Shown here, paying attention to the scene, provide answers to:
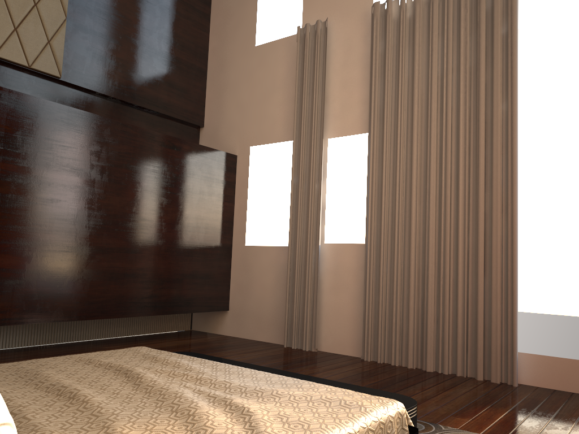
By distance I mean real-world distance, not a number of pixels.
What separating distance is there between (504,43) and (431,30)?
65 cm

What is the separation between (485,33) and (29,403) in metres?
4.18

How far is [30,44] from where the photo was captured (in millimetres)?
4506

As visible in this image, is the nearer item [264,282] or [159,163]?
[159,163]

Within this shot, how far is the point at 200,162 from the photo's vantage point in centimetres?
536

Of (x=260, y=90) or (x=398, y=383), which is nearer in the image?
(x=398, y=383)

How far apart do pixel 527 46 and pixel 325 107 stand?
1941 mm

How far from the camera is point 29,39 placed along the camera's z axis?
4496 millimetres

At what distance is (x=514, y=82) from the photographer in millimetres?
3934

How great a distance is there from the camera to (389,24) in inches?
184

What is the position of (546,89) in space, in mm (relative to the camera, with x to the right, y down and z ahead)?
(2295, -1144, 4478)

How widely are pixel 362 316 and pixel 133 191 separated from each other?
2.42 m

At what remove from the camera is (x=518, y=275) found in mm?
4458

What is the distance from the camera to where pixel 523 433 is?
8.59ft

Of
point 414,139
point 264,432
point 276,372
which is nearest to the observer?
point 264,432

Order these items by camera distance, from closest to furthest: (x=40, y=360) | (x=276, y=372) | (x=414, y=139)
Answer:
(x=40, y=360) → (x=276, y=372) → (x=414, y=139)

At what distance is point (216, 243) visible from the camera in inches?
218

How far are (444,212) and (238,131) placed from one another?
8.82 ft

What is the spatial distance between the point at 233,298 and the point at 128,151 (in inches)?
79.3

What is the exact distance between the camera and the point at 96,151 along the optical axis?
4385mm

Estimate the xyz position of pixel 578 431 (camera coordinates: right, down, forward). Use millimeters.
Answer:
(1547, 1150, 2687)

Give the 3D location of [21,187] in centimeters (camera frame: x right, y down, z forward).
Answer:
(-207, -22, 387)
